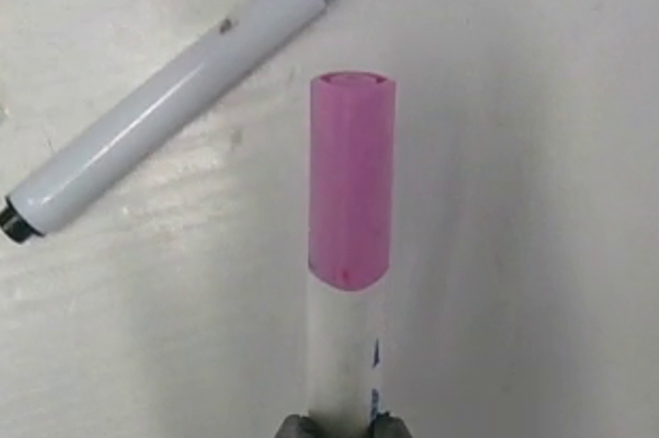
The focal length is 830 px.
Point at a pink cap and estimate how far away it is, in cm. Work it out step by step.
Pixel: (349, 100)
Opposite edges: (349, 290), (353, 73)
Size in the image = sqrt((353 - 349)^2 + (290 - 73)^2) = 217 px
Actual size ≈ 3.1 cm
Depth = focal length * actual size / size in the image = 830 * 3.1 / 217 = 11.9 cm
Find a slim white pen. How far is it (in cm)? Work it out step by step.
Pixel: (209, 69)
Opposite edges: (171, 61), (209, 107)
Size in the image = sqrt((209 - 171)^2 + (107 - 61)^2) = 60 px
Actual size ≈ 1.0 cm
Depth = focal length * actual size / size in the image = 830 * 1.0 / 60 = 13.8 cm
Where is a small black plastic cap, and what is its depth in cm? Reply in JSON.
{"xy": [9, 222], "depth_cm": 15.0}
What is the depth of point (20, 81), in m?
0.15
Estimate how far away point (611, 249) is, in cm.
16.4
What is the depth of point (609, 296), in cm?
16.6
